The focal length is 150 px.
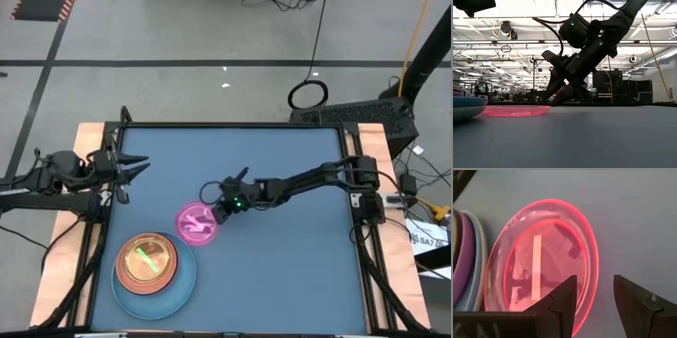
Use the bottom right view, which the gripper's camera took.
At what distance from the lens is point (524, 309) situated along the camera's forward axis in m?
0.16

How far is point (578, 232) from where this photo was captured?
14.3 cm

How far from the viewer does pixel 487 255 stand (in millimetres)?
212

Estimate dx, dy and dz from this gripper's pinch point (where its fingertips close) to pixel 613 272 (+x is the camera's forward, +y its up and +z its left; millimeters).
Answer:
(7, 5, -16)

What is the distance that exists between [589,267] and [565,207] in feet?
0.22

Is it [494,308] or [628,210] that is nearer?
[628,210]

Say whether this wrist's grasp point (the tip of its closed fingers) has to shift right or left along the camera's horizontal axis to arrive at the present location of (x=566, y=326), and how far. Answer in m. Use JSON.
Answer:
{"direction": "left", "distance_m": 0.021}

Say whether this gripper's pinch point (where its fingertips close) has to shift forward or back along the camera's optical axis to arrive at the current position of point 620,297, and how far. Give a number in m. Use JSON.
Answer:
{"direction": "back", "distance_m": 0.020}

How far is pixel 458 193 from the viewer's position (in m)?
0.34

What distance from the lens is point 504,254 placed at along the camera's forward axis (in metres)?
0.20

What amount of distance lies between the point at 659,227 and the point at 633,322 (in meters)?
0.07

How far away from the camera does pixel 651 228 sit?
105 millimetres

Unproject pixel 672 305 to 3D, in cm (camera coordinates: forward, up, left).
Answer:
(5.8, -2.2, -4.5)

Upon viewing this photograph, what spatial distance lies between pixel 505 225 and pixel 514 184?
0.07 meters

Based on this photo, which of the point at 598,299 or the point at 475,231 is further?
the point at 475,231

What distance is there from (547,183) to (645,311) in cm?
17.6

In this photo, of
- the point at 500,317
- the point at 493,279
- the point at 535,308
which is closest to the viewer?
the point at 500,317

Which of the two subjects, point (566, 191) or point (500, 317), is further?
point (566, 191)

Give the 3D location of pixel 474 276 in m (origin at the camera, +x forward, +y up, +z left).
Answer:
(0.193, -0.027, 0.109)

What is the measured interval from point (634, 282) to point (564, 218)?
0.300 ft

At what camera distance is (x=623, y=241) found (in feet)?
0.38

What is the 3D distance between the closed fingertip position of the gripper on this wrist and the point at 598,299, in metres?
0.02

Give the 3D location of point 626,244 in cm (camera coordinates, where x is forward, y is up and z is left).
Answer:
(11.4, 0.8, -4.8)

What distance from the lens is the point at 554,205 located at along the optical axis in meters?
0.16

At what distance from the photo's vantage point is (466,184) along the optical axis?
0.33 m

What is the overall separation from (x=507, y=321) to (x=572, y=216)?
4.96 inches

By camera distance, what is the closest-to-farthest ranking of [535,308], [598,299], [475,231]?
[535,308] < [598,299] < [475,231]
